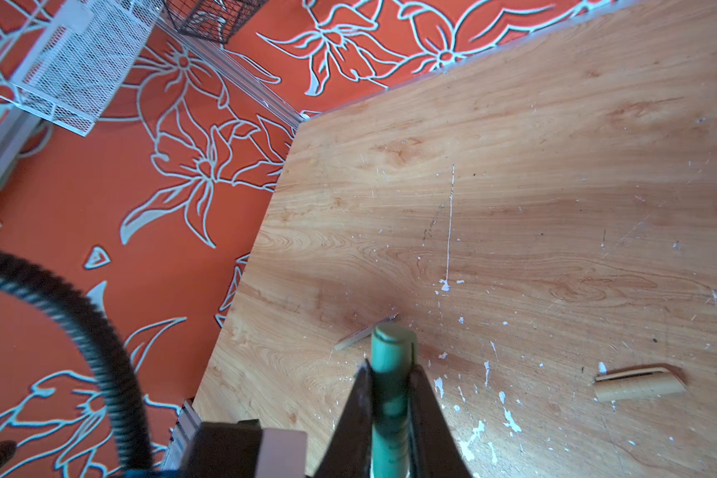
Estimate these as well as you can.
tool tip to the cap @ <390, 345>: 1.8 cm
